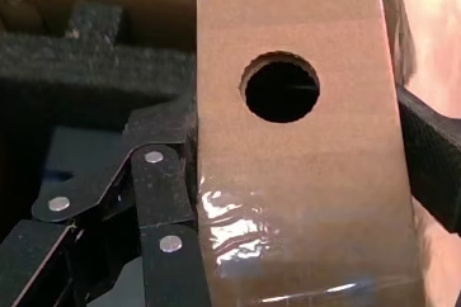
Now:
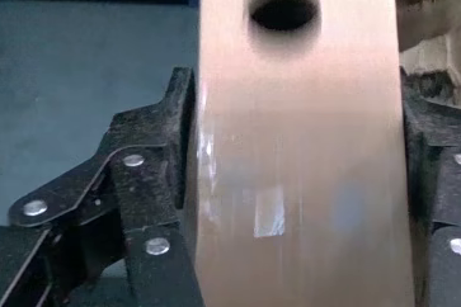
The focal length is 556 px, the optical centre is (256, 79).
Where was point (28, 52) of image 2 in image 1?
hidden
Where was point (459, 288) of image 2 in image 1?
on the gripper
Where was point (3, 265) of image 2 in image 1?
on the gripper
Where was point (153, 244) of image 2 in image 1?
on the gripper
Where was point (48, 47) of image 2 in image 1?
hidden
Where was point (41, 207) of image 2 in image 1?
on the gripper
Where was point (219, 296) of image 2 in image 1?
out of view
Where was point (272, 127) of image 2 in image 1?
out of view
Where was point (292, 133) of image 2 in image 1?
out of view
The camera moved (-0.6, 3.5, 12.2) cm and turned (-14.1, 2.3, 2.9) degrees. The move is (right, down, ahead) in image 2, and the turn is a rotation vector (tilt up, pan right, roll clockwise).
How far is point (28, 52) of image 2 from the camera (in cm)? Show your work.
In image 1: hidden, so can't triangulate
Estimated depth: about 41.3 cm
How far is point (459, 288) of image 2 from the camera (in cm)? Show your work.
In image 1: it moves with the camera, so can't triangulate
Estimated depth: about 8.0 cm
